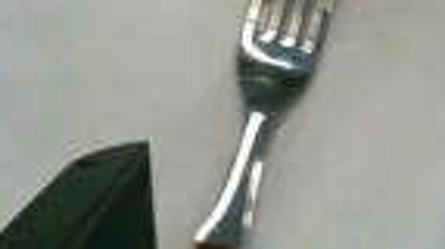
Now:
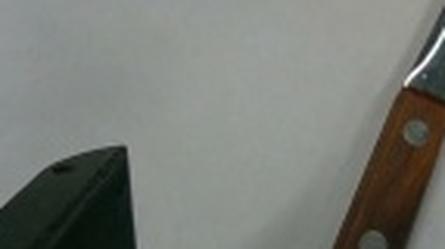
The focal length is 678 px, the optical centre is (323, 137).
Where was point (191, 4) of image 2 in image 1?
[7, 183]
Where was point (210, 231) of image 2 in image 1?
out of view
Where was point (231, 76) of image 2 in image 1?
hidden
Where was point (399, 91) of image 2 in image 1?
[194, 246]
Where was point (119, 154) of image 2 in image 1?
on the gripper
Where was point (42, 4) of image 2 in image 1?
out of view
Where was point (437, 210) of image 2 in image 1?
out of view
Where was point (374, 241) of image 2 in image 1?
out of view
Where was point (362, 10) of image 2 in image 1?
[162, 170]
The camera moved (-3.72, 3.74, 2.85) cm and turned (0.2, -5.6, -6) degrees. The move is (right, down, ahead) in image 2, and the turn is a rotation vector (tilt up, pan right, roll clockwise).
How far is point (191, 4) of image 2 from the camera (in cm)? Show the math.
Match in image 1: (7, 183)
Lens distortion: small
Without the rotation = (7, 183) rotated by (-0.2, 5.6, 6) degrees = (81, 155)
Parallax in y = 155 - 4 = 151 px
Pixels from centre = 155 - 137 = 18 px
Depth = (focal length · move down - pixels from centre · move ahead) / parallax = (678 · 3.74 - 18 · 2.85) / 151 = (2535.72 - 51.3) / 151 = 2484.42 / 151 = 16.5 cm
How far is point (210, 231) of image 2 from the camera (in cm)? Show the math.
Match in image 1: out of view, so can't triangulate
Depth by eye ≈ 14.9 cm
